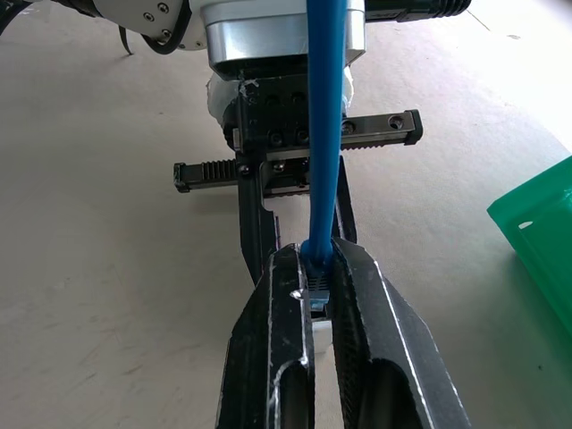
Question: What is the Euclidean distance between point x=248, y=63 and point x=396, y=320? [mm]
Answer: 81 millimetres

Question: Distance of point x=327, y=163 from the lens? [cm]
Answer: 6.6 centimetres

